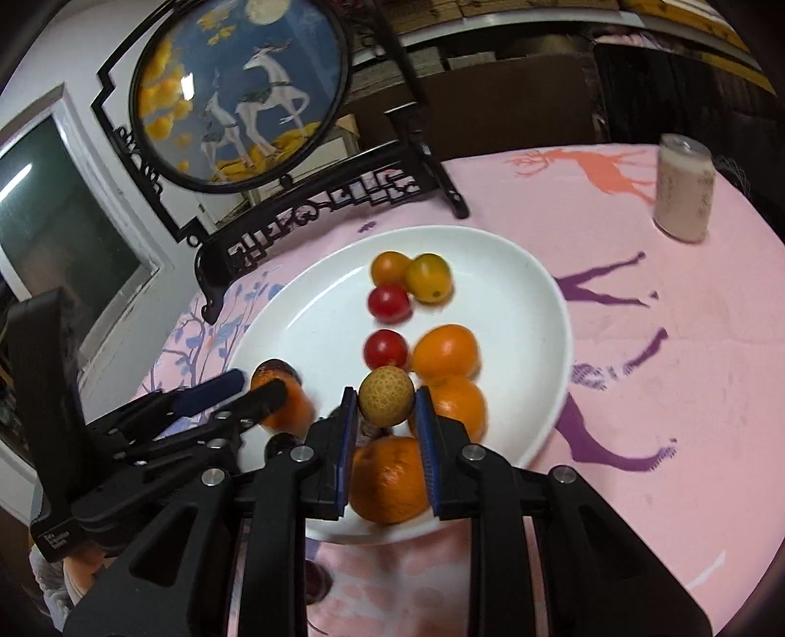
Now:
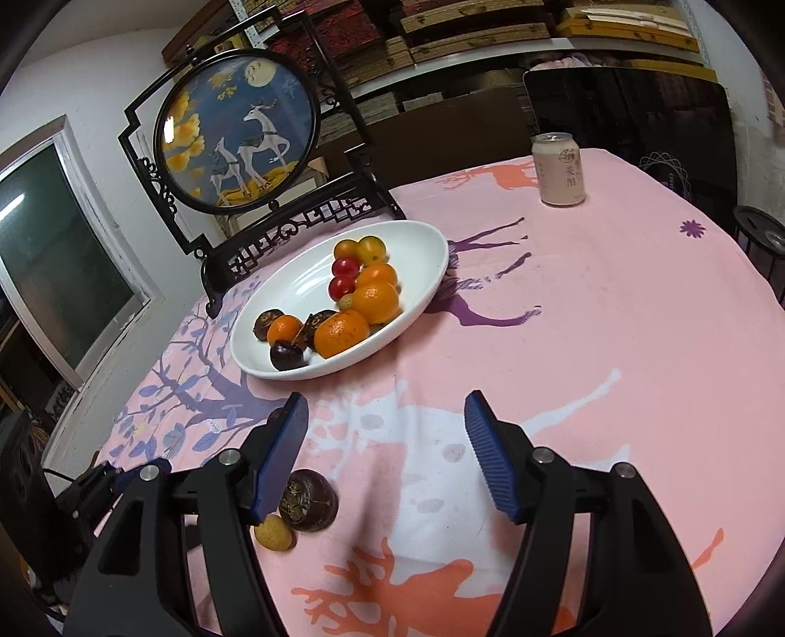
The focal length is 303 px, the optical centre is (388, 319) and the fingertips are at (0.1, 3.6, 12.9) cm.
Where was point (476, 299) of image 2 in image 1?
[595, 409]
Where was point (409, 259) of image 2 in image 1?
[494, 311]
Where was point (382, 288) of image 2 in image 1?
[461, 397]
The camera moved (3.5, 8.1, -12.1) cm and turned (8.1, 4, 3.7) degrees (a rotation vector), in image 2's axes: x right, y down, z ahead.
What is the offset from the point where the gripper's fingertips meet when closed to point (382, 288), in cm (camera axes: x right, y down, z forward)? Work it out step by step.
Same point in image 1: (461, 397)
Lens distortion: small
Without the rotation = (461, 397) rotated by (-8.1, -4, -3.7) degrees = (448, 439)
Disparity in y = 439 − 288 = 151 px
Pixels from centre = 439 − 319 = 120 px
Depth = (focal length × move down − pixels from centre × move ahead) / disparity = (303 × 8.1 − 120 × (-12.1)) / 151 = (2454.3 − (-1452)) / 151 = 3906.3 / 151 = 25.9 cm
Right of the camera = (x − centre x) × depth / focal length = (382 − 388) × 25.9 / 303 = -0.5 cm
Down from the camera = (y − centre y) × depth / focal length = (288 − 319) × 25.9 / 303 = -2.6 cm
Offset = (right, down, depth) − fingertips = (-0.5, -2.6, 25.9) − (0.1, 3.6, 12.9) = (-0.6, -6.2, 13.0) cm
If I closed now, would that point be between the fingertips? no
